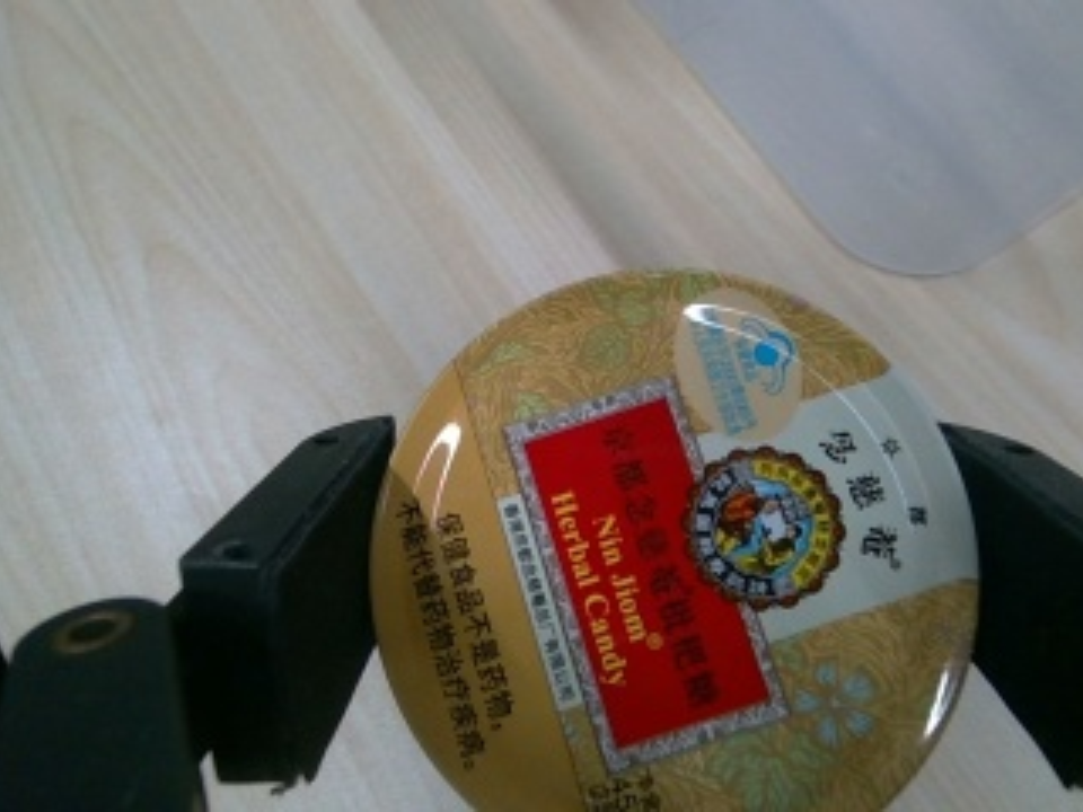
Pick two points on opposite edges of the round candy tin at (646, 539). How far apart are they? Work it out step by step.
Real size: about 6.6 cm
Edges: (373, 539), (973, 539)
Size in pixels = 973 - 373 = 600 px
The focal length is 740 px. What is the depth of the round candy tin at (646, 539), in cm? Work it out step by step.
Depth = focal length * real size / size in pixels = 740 * 6.6 / 600 = 8.1 cm
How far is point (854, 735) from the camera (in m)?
0.075
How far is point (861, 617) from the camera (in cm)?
7.7
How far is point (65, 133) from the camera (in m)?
0.185
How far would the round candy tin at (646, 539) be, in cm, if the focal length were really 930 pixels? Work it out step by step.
Depth = focal length * real size / size in pixels = 930 * 6.6 / 600 = 10.2 cm
